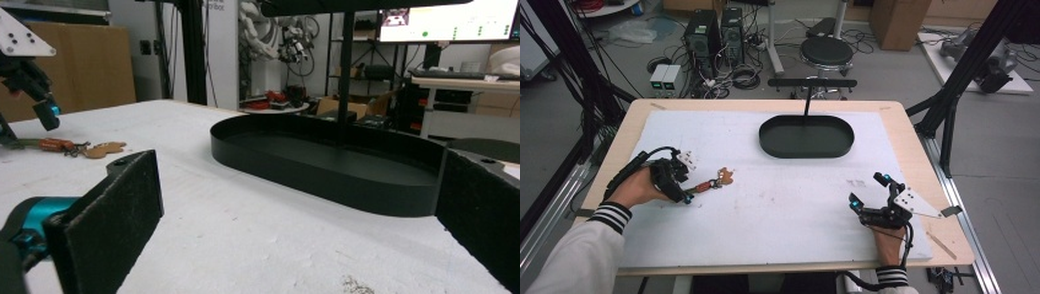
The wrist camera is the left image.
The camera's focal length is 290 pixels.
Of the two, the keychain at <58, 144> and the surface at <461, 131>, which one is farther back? surface at <461, 131>
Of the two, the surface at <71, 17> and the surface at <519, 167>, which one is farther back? surface at <71, 17>
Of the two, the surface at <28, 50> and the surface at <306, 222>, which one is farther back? surface at <28, 50>
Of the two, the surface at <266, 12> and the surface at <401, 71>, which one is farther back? surface at <401, 71>
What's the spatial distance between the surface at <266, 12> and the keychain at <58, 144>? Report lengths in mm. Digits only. 325
